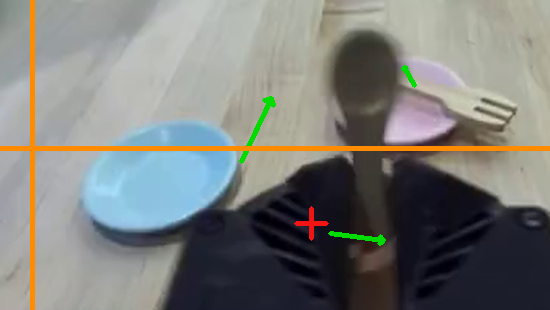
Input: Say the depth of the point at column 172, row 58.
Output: It's about 40.6 cm away.
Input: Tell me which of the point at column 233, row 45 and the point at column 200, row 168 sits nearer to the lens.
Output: The point at column 200, row 168 is the nearer one.
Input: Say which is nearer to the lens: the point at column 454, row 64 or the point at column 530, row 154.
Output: It's the point at column 530, row 154.
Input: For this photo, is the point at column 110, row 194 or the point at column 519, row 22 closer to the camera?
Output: The point at column 110, row 194.
